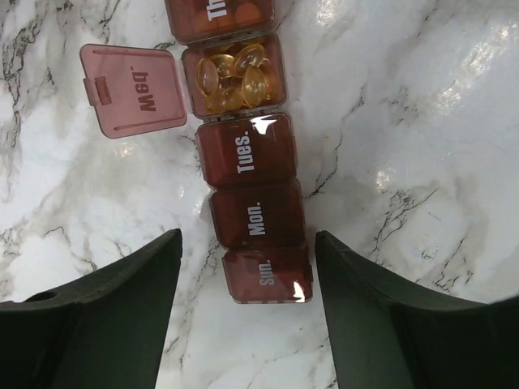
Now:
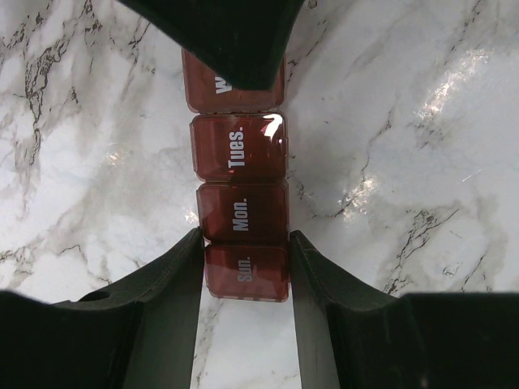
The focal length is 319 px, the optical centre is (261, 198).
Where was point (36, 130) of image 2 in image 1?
[16, 112]
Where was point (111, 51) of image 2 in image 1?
[83, 31]
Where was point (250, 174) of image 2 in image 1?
moved
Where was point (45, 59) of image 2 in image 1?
[20, 40]
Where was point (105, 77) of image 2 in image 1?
[78, 57]
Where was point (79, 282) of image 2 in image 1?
[63, 263]
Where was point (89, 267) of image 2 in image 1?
[73, 248]
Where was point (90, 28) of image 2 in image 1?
[61, 8]
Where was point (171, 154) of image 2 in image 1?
[146, 135]
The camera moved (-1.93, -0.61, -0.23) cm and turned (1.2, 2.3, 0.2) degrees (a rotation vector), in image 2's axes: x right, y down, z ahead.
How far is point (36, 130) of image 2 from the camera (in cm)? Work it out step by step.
Match in image 1: (16, 112)
Lens distortion: small
Without the rotation = (16, 112) rotated by (-1.2, -2.3, -0.2) degrees = (-4, 117)
Parallax in x = -4 - 36 = -40 px
Pixels from centre = -4 - 261 = -265 px
Depth = (focal length * move right - pixels from centre * move ahead) / parallax = (319 * (-1.93) - (-265) * (-0.23)) / (-40) = (-615.67 - 60.95) / (-40) = -676.62 / (-40) = 16.9 cm
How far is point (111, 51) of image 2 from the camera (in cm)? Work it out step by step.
Match in image 1: (83, 31)
Lens distortion: small
Without the rotation = (83, 31) rotated by (-1.2, -2.3, -0.2) degrees = (67, 36)
Parallax in x = 67 - 111 = -44 px
Pixels from centre = 67 - 261 = -194 px
Depth = (focal length * move right - pixels from centre * move ahead) / parallax = (319 * (-1.93) - (-194) * (-0.23)) / (-44) = (-615.67 - 44.62) / (-44) = -660.29 / (-44) = 15.0 cm
